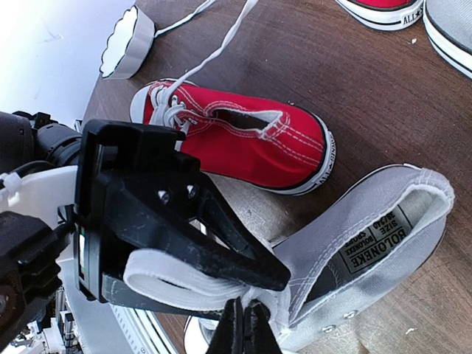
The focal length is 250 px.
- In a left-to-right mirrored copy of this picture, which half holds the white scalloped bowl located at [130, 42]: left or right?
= right
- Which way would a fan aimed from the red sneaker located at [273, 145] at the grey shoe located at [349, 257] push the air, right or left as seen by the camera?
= right
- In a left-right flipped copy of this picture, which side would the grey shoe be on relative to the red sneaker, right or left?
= left
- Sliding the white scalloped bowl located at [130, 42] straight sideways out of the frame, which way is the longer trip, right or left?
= right
